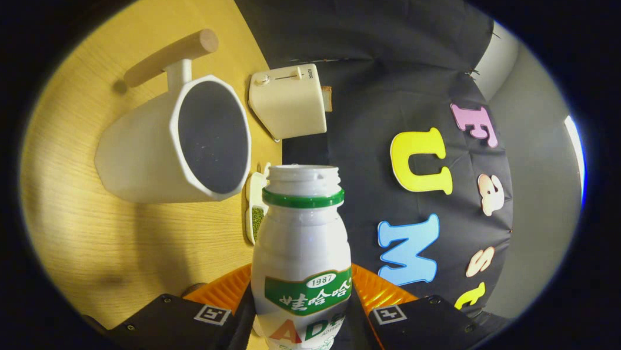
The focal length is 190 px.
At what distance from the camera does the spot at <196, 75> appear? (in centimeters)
21.3 centimeters, roughly.

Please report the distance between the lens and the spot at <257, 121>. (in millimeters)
Around 475 millimeters.

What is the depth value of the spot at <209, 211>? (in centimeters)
Approximately 22.3 centimeters.

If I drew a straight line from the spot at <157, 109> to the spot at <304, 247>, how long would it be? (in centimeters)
Straight line: 10.2 centimeters.

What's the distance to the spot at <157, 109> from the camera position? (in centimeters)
6.4 centimeters or so.

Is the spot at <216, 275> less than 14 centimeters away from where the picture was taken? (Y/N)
N.

